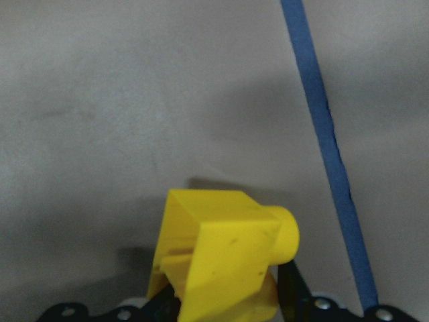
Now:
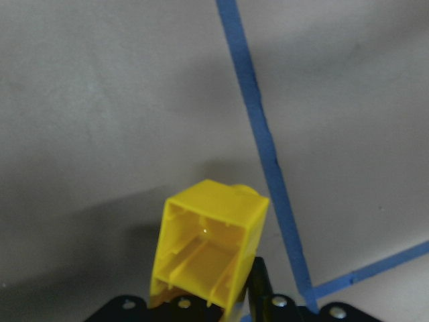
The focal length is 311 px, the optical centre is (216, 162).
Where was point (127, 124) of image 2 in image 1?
[192, 153]
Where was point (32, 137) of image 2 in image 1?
[99, 165]
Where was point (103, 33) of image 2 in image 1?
[173, 62]
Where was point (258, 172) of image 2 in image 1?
[329, 208]
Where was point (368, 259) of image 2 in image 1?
out of view
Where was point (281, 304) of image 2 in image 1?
on the gripper
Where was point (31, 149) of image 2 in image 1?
[97, 178]
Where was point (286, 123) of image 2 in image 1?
[362, 154]
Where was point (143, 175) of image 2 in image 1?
hidden
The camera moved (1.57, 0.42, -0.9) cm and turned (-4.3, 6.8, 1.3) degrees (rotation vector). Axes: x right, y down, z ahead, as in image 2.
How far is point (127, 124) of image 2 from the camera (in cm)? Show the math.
Same point in image 1: (192, 153)
Lens distortion: small
Corrected for the turn = (192, 153) rotated by (4.3, -6.8, -1.3) degrees = (154, 130)
Shift in x = 154 − 127 = 27 px
Pixels from centre = 154 − 216 = -62 px
Depth = (focal length × move right − pixels from centre × move ahead) ÷ shift = (311 × 1.57 − (-62) × (-0.9)) ÷ 27 = (488.27 − 55.8) ÷ 27 = 432.47 ÷ 27 = 16.0 cm
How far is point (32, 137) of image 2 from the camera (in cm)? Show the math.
Same point in image 1: (99, 165)
Lens distortion: small
Corrected for the turn = (99, 165) rotated by (4.3, -6.8, -1.3) degrees = (54, 144)
Shift in x = 54 − 32 = 22 px
Pixels from centre = 54 − 216 = -162 px
Depth = (focal length × move right − pixels from centre × move ahead) ÷ shift = (311 × 1.57 − (-162) × (-0.9)) ÷ 22 = (488.27 − 145.8) ÷ 22 = 342.47 ÷ 22 = 15.6 cm
